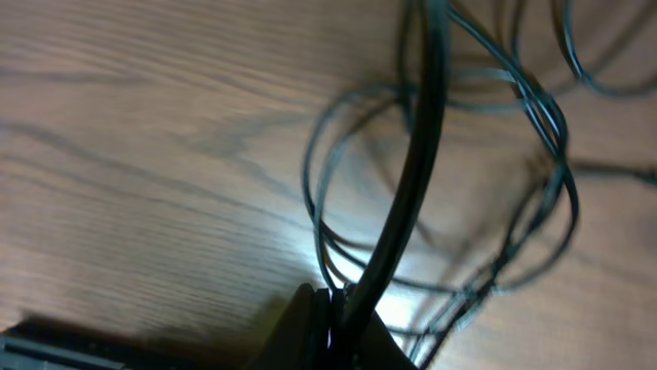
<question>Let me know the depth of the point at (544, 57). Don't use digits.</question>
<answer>Twenty-two centimetres.</answer>
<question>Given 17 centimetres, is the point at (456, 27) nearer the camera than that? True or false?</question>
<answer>False.</answer>
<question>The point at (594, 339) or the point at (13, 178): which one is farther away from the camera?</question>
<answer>The point at (13, 178).</answer>
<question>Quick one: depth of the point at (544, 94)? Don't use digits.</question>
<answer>Twenty-two centimetres.</answer>
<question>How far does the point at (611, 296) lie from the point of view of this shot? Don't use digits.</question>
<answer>Twenty-two centimetres.</answer>
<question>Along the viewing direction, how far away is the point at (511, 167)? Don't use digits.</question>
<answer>Twenty-two centimetres.</answer>
